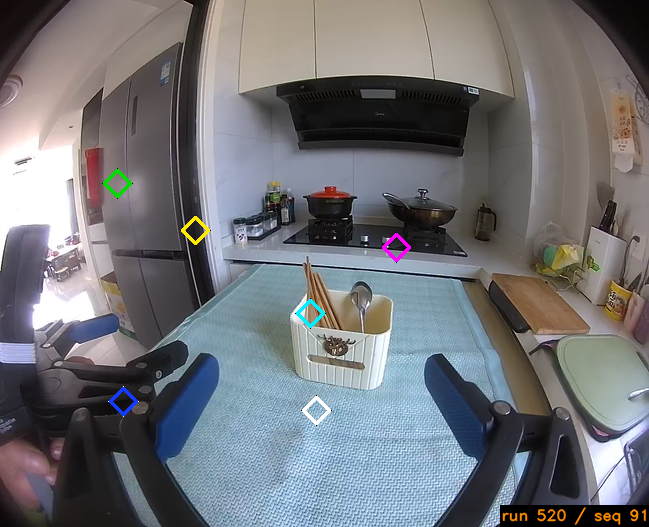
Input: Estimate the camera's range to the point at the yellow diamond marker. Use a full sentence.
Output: From where the picture was taken, the point at the yellow diamond marker is about 36.1 inches away.
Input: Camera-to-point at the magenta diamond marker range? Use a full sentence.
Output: The point at the magenta diamond marker has a depth from the camera of 36.8 inches.
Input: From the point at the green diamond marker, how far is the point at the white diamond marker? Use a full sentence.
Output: The distance of the point at the green diamond marker from the point at the white diamond marker is about 59.1 inches.
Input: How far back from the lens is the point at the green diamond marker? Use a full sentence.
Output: The range from the camera to the point at the green diamond marker is 38.5 inches.
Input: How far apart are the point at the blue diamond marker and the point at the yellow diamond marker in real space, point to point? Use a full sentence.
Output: The 3D distance between the point at the blue diamond marker and the point at the yellow diamond marker comes to 38.0 inches.
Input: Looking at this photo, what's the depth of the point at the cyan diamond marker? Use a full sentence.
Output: Looking through the camera, the point at the cyan diamond marker is about 18.1 inches away.
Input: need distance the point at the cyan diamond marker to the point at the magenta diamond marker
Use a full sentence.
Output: A string stretched from the point at the cyan diamond marker to the point at the magenta diamond marker would measure 23.7 inches.
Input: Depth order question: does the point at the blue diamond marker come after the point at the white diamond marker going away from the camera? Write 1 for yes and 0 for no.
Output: 0
